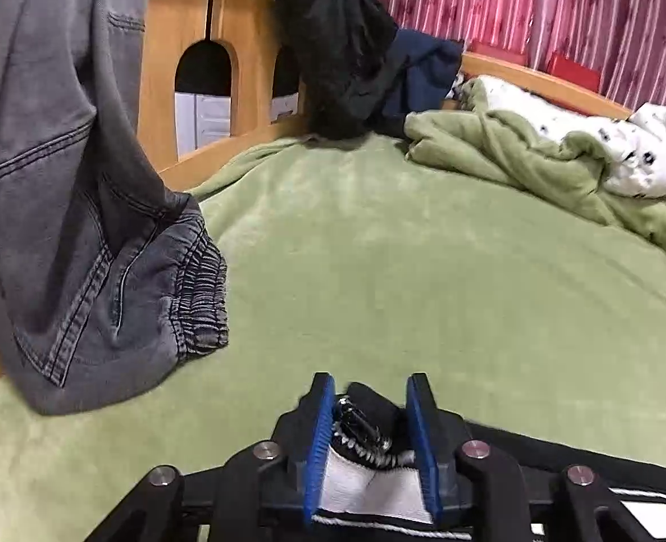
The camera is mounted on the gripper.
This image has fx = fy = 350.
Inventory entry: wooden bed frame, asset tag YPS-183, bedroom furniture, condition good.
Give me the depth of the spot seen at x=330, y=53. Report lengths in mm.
around 534 mm
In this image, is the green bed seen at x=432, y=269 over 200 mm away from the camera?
yes
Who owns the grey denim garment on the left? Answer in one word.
Unknown
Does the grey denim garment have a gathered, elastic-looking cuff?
Yes, it does.
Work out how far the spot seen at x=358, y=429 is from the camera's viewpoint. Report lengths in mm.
around 162 mm
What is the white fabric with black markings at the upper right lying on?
It is lying on a bunched-up green blanket.
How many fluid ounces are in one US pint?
16 US fluid ounces
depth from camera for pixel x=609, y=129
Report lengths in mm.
around 484 mm
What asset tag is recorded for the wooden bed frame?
The recorded asset tag is YPS-183.
